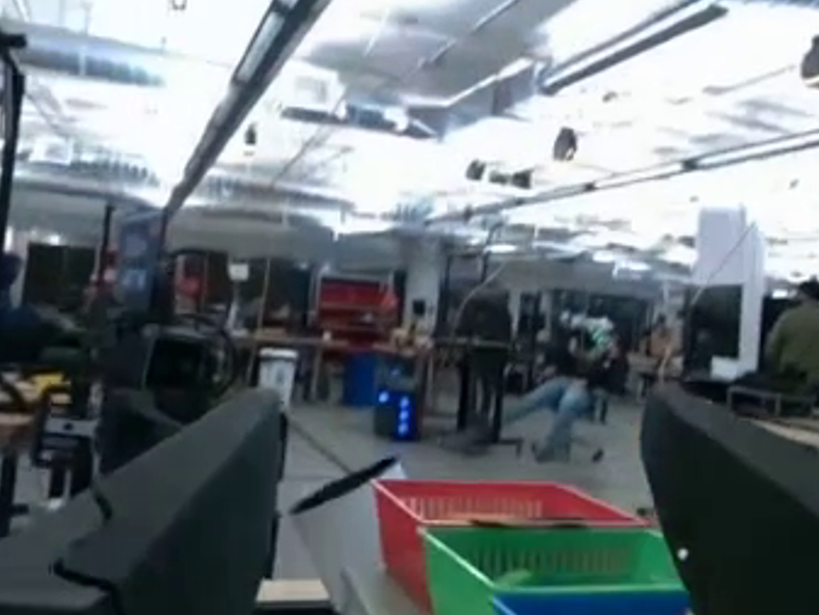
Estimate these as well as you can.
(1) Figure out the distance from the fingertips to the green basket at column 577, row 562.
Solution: roughly 0.398 m
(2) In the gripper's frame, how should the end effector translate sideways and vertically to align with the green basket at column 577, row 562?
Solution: 0.095 m to the right, 0.261 m down
